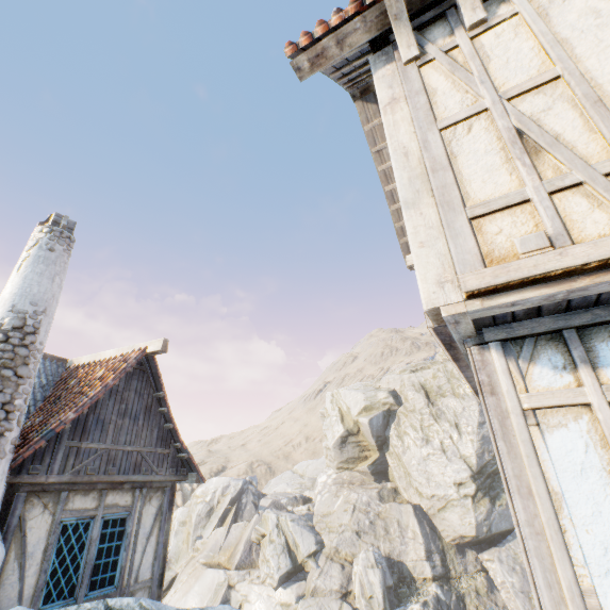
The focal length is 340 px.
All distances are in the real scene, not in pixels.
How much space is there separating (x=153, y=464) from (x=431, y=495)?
90.5 feet

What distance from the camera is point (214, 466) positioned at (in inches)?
2128

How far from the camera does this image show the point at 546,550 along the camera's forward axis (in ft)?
6.47

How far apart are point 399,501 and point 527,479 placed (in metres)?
33.2

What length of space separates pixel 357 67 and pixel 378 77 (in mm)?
1860

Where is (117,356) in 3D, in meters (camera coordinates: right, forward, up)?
(-4.84, 8.69, -1.29)

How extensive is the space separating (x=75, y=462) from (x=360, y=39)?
8.29 m

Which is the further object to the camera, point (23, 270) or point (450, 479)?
point (450, 479)

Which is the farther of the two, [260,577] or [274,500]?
[274,500]

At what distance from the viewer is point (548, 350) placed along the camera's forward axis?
2.30 metres

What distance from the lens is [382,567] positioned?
80.8ft

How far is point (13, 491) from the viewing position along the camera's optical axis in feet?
18.9

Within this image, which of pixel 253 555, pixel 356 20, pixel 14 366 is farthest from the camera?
pixel 253 555

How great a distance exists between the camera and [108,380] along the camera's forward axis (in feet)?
24.0

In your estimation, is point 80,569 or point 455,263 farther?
point 80,569

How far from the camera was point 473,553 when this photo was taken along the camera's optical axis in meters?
26.5

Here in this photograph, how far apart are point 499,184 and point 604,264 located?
79 cm

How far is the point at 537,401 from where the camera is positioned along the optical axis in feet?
7.24

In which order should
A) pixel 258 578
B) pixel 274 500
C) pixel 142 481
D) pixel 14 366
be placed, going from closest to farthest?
pixel 14 366 → pixel 142 481 → pixel 258 578 → pixel 274 500

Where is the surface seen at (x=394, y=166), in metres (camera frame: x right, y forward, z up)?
(0.74, 2.82, 1.16)

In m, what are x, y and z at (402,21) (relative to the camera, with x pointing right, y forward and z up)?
(0.90, 3.05, 2.61)

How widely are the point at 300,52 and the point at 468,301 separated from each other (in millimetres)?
3251

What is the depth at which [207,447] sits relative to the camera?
77.4 metres
